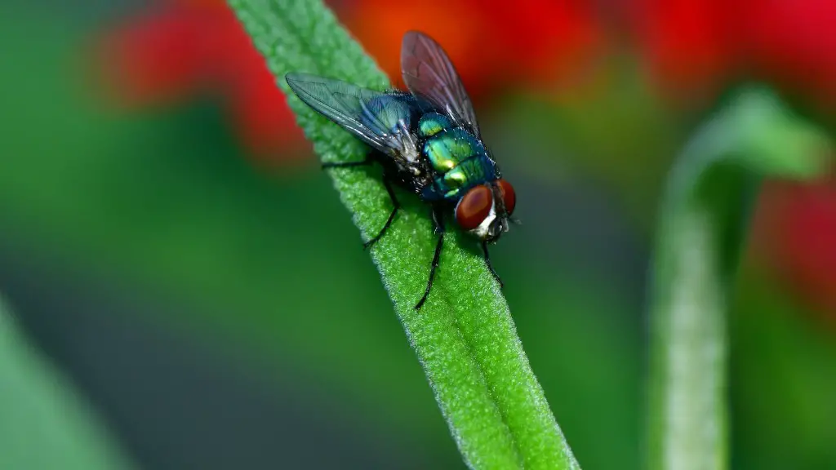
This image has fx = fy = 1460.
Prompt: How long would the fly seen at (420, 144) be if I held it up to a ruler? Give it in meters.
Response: 0.011m.

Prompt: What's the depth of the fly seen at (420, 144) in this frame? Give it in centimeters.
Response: 5.5cm.

